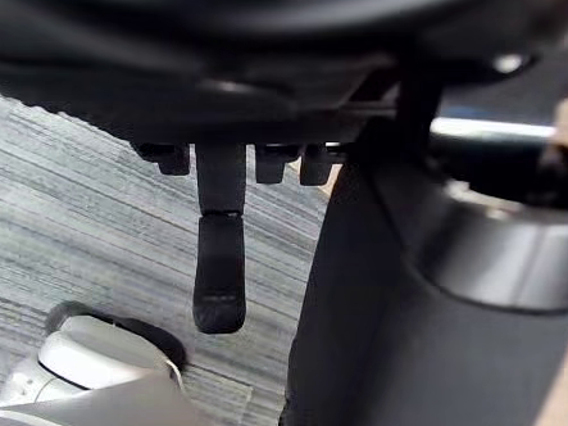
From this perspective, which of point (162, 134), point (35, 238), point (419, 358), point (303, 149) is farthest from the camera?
point (35, 238)

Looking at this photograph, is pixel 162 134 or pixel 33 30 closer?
pixel 33 30

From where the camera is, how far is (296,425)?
0.067m

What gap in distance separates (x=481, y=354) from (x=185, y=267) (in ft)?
1.819

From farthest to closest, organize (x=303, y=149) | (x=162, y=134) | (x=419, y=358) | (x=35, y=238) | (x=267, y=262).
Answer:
1. (x=267, y=262)
2. (x=35, y=238)
3. (x=303, y=149)
4. (x=162, y=134)
5. (x=419, y=358)

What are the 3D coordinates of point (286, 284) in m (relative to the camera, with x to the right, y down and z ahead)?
(0.002, 0.117, 0.631)

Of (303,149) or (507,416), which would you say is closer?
(507,416)

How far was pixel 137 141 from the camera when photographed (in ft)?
0.313

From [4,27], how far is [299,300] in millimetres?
615

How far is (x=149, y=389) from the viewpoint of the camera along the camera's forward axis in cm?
25.8

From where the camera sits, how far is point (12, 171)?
0.489m

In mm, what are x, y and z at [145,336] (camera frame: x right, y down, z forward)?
(-197, 175, 530)

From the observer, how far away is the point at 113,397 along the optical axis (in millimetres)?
215

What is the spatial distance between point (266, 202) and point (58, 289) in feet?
1.087

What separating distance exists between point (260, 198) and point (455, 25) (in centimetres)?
59.4

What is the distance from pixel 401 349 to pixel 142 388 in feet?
0.856

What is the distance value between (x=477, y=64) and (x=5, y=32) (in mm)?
62

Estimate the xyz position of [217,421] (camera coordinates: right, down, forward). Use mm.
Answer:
(-98, 302, 555)

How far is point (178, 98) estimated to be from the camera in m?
0.063

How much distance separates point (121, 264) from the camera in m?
0.530

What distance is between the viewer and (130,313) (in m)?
0.526

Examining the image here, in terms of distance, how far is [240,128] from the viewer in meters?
0.087

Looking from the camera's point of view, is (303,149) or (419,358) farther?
(303,149)
